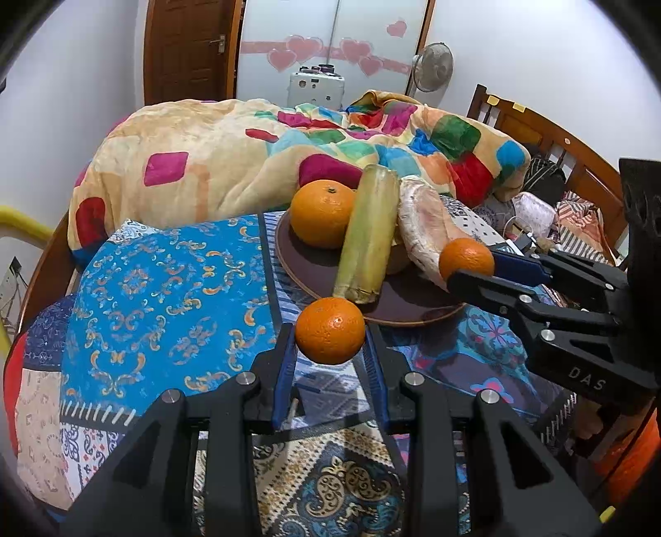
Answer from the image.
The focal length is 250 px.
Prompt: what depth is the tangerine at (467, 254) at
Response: Somewhere near 134 millimetres.

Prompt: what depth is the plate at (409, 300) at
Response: Somewhere near 197 millimetres.

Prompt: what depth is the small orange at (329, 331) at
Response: Somewhere near 104 millimetres.

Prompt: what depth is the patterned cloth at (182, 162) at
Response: Somewhere near 393 millimetres.

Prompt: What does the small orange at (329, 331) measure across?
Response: I'd put it at 31 millimetres.

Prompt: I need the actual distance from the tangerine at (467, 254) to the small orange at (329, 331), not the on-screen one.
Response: Looks like 92 millimetres.

